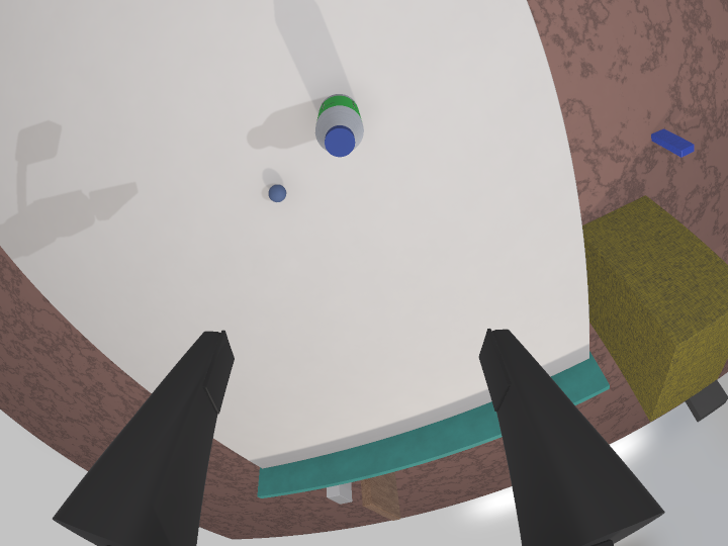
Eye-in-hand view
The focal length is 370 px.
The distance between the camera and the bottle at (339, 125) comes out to 14 in.
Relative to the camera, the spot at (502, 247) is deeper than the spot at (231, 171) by 4 in.
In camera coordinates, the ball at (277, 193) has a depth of 20 in.
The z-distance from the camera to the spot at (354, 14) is 15 in.
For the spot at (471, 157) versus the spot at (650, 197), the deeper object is the spot at (650, 197).
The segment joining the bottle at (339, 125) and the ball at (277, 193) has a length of 7 in.
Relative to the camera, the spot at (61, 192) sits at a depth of 19 in.
